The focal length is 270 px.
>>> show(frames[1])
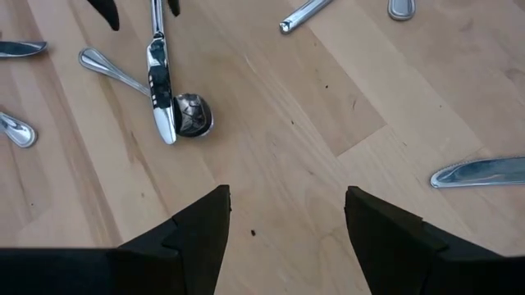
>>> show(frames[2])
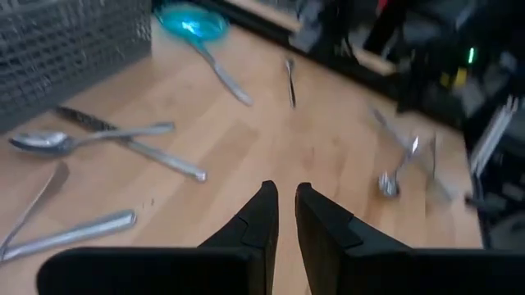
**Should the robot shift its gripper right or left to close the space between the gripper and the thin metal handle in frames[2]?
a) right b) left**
b)

